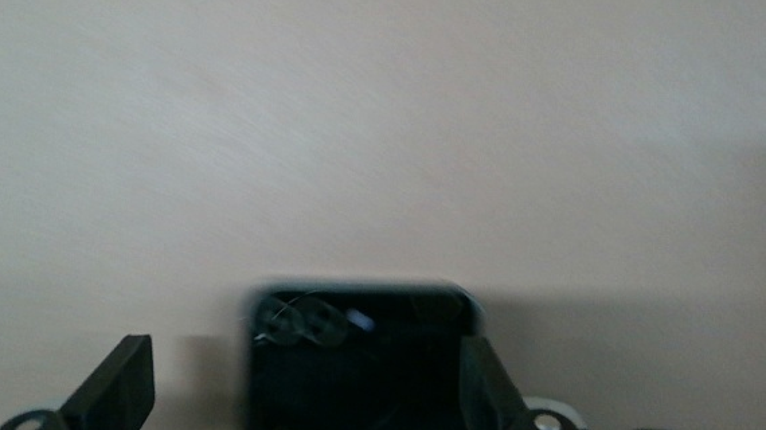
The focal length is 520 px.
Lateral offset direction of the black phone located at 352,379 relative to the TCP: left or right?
Right.

